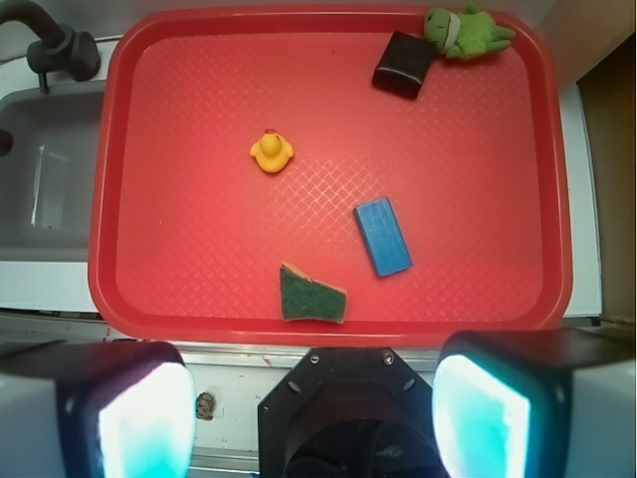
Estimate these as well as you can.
the red plastic tray located at (328, 330) to the surface at (296, 293) dist: 0.044 meters
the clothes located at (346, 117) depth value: can't see any clothes
the surface at (554, 100) depth (from camera): 0.283 meters
the surface at (361, 273) camera depth: 0.287 meters
